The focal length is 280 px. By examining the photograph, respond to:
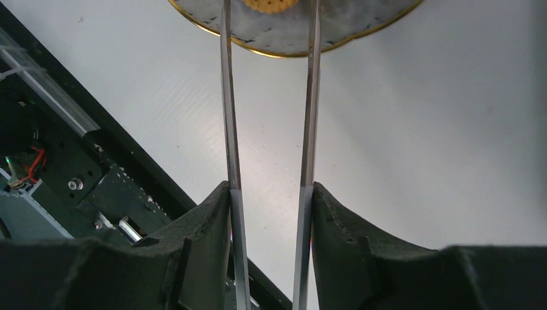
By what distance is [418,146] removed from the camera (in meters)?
0.234

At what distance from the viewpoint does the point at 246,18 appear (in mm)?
213

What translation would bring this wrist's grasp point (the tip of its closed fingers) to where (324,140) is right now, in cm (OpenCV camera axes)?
(4.5, -3.0, 9.7)

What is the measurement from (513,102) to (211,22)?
0.241 m

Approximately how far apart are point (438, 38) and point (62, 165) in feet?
1.225

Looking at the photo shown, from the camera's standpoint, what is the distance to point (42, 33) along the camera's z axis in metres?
0.264

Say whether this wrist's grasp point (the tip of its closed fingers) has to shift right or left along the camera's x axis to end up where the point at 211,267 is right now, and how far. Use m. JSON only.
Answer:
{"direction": "left", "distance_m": 0.020}

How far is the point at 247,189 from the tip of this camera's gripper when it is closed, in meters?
0.128

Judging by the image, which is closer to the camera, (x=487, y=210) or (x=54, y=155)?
(x=487, y=210)

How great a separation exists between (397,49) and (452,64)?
0.043 meters

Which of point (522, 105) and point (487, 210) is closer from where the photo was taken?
point (522, 105)

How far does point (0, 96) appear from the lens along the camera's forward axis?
262mm

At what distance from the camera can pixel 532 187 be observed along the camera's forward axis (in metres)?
0.228

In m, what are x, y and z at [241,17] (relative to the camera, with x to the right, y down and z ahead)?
(-0.026, -0.106, 0.213)

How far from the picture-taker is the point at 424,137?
232mm

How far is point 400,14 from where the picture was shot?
17.7cm

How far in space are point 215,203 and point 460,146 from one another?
21.6 centimetres

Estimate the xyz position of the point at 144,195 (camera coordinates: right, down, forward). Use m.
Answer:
(-0.140, 0.043, 0.294)

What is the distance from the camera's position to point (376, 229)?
0.086 m

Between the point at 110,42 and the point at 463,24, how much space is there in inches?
11.72

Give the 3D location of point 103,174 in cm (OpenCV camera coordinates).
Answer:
(-18.2, 2.1, 29.1)

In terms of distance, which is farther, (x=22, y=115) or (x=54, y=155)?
(x=54, y=155)

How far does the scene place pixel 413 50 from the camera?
215 mm

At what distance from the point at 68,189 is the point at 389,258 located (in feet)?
1.151

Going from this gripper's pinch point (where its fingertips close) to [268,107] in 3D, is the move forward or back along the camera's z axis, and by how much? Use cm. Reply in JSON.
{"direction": "forward", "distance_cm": 9.8}

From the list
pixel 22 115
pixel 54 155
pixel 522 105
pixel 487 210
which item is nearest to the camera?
pixel 522 105

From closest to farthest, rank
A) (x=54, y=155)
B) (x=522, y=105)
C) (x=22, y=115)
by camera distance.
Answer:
(x=522, y=105) < (x=22, y=115) < (x=54, y=155)
